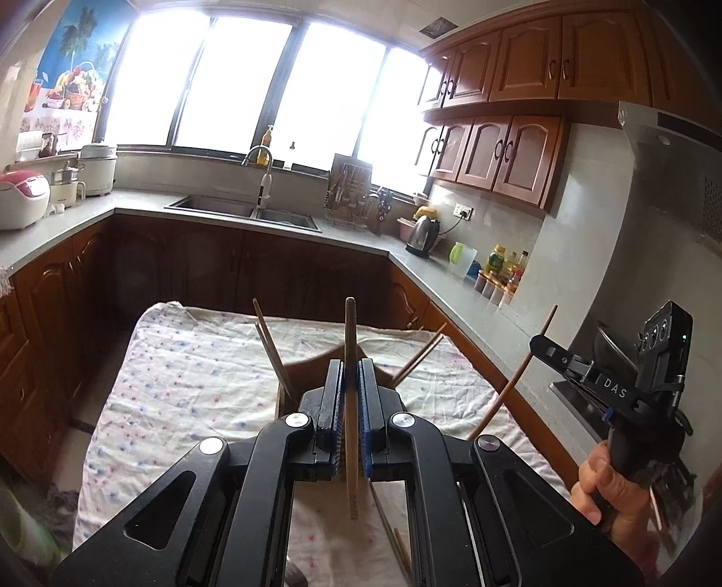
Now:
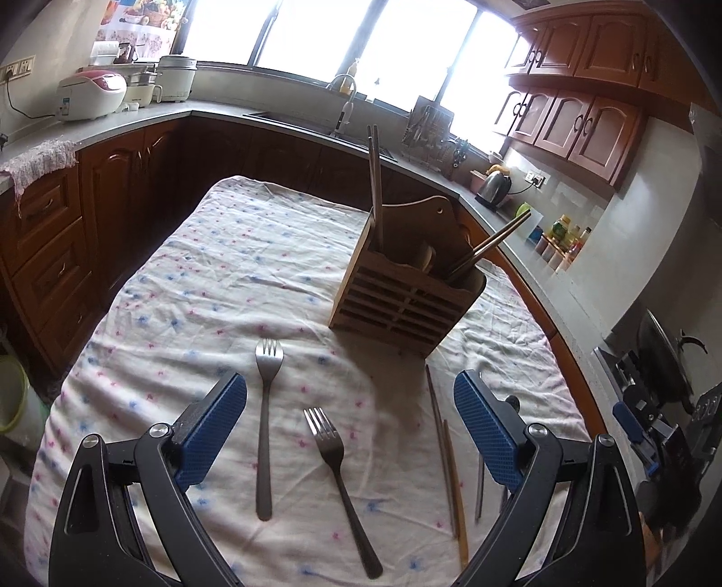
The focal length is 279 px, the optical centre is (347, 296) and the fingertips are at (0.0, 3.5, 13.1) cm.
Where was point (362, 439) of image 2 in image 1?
[321, 565]
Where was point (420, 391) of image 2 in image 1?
[367, 508]
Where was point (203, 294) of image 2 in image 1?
[154, 462]
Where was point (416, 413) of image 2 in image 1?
[367, 530]
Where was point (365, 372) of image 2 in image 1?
[312, 508]
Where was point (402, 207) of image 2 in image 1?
[305, 363]
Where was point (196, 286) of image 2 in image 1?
[146, 455]
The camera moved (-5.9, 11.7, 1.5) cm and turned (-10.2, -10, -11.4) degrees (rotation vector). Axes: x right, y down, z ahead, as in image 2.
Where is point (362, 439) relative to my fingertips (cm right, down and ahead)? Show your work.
Match in image 1: (321, 565)
Lens distortion: too large to triangulate
Depth by eye ≈ 24.3 cm
Right of the camera ≈ 1.4 cm
Down from the camera ≈ 13.7 cm
From the fingertips = (right, down, depth) − fingertips = (1.4, 13.7, 24.3) − (0.0, 3.5, 13.1) = (1.4, 10.2, 11.2) cm
Would the fingertips close on that exact spot? no
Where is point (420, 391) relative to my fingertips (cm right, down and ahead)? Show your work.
Match in image 1: (367, 508)
Lens distortion: too large to triangulate
Depth by eye ≈ 31.4 cm
Right of the camera ≈ 8.8 cm
Down from the camera ≈ 11.4 cm
From the fingertips = (right, down, depth) − fingertips = (8.8, 11.4, 31.4) − (0.0, 3.5, 13.1) = (8.8, 7.9, 18.3) cm
Would the fingertips close on that exact spot? no
